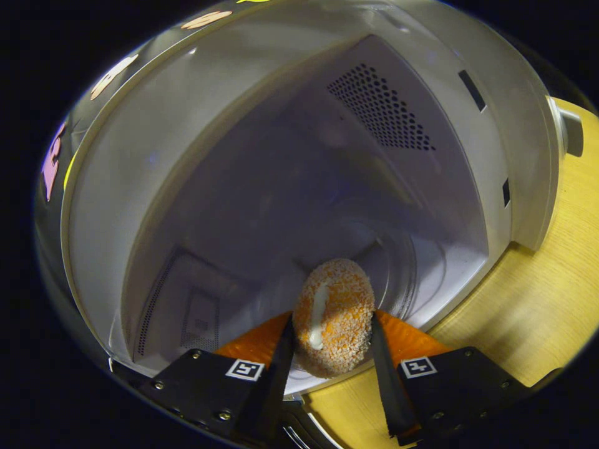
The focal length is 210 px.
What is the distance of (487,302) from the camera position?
11.8 cm

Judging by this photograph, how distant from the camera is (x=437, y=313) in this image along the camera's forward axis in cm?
11.5

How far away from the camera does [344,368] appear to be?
94 mm

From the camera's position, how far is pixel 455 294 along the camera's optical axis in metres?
0.109

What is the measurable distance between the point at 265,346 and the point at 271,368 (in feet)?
0.069

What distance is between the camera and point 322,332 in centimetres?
10.3

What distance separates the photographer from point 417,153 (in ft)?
0.300

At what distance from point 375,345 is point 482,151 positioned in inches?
5.25

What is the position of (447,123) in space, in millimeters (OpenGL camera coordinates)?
(57, 48, -54)

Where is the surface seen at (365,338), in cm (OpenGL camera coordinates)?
(3.9, -8.2, -10.3)

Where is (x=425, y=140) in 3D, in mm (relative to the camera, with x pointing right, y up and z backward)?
(60, 48, -75)

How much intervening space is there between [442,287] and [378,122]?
14.3 centimetres

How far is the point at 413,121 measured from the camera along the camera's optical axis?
73mm

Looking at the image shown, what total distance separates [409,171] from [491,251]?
0.317 ft

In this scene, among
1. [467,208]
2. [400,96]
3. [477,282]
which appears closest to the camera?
[400,96]

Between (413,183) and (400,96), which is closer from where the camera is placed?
(400,96)

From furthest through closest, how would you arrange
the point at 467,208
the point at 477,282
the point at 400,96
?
the point at 477,282, the point at 467,208, the point at 400,96

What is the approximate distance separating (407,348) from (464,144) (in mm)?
114

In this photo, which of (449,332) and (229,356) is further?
(449,332)

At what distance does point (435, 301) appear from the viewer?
0.117 meters

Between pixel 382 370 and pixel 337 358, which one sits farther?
pixel 337 358

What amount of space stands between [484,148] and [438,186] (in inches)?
1.80

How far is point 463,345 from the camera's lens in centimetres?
11.5
